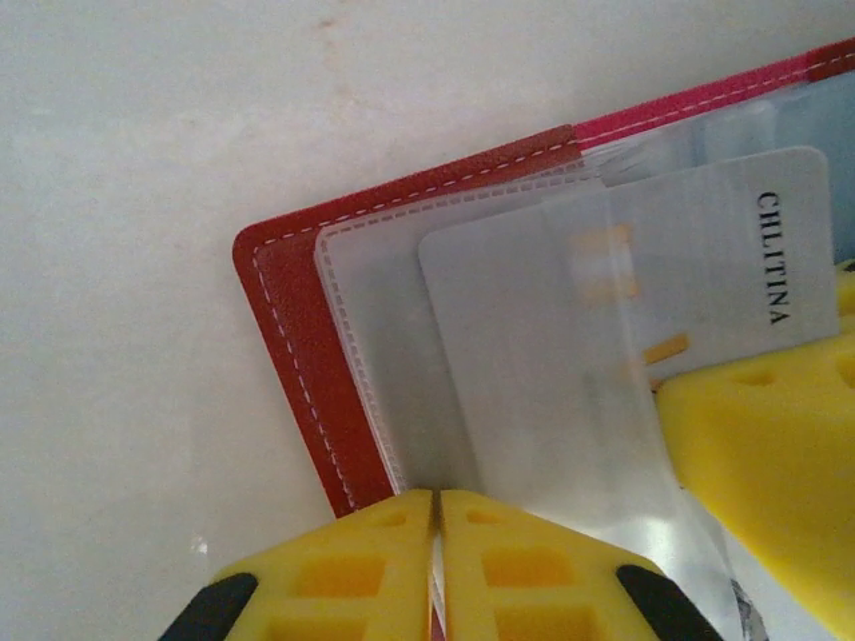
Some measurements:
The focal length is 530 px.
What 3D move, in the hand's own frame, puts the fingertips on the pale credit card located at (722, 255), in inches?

1.7 right; 1.8 up; 0.2 forward

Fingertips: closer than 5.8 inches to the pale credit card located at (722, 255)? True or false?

True

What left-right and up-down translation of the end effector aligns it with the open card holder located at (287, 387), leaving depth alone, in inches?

1.0 left; 0.9 up

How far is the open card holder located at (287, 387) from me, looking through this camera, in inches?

3.5

